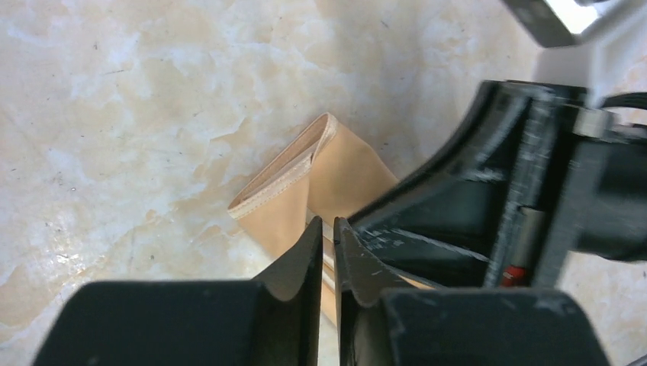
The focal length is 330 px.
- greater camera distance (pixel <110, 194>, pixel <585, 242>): pixel <110, 194>
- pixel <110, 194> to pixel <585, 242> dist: 244 millimeters
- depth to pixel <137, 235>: 194 millimeters
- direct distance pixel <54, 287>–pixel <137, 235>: 50 millimeters
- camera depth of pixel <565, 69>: 144 millimeters
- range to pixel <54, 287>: 183 millimeters
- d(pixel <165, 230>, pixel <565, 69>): 225 millimeters
